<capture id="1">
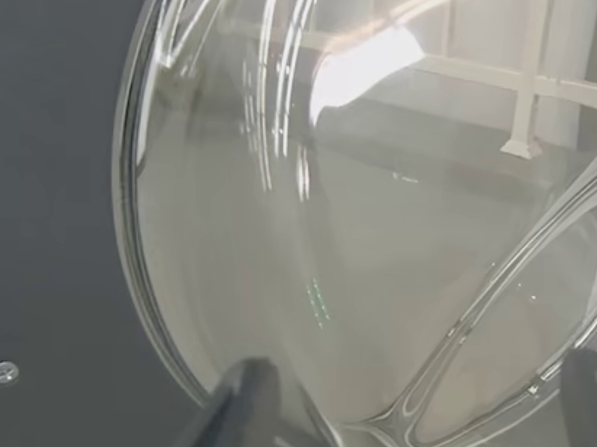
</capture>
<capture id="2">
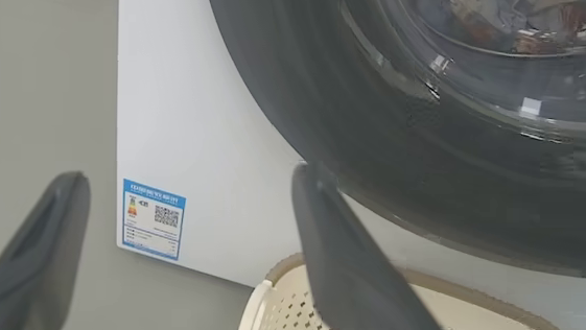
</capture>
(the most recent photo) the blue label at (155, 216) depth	51.3 centimeters
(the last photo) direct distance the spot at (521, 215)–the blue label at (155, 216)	31.9 centimeters
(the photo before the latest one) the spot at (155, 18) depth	20.2 centimeters
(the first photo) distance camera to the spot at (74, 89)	20.1 centimeters
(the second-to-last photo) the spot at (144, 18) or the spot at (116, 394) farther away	The spot at (116, 394)
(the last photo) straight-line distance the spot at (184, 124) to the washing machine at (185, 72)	5.4 centimeters
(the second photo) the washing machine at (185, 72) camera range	38.6 centimeters
